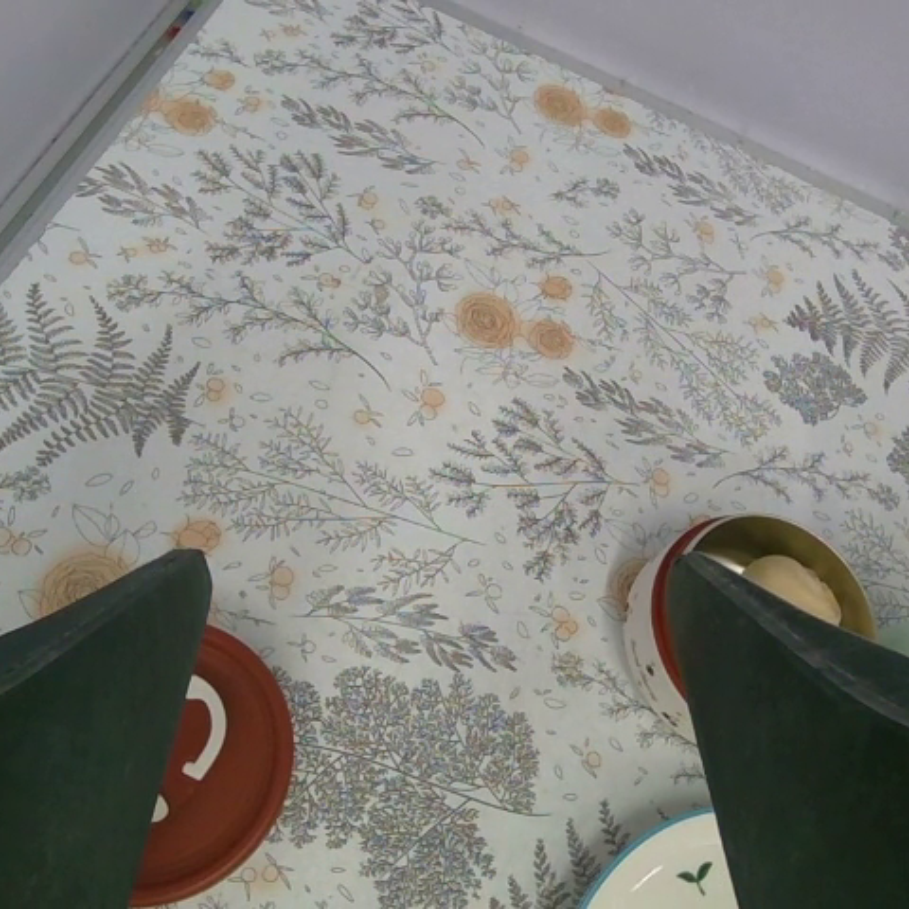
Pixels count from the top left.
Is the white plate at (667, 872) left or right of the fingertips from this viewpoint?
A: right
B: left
A
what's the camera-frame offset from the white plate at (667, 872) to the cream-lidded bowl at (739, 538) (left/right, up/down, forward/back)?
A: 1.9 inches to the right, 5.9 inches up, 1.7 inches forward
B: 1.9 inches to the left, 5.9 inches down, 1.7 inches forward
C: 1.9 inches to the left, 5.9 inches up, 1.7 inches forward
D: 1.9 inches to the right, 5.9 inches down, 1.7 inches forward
A
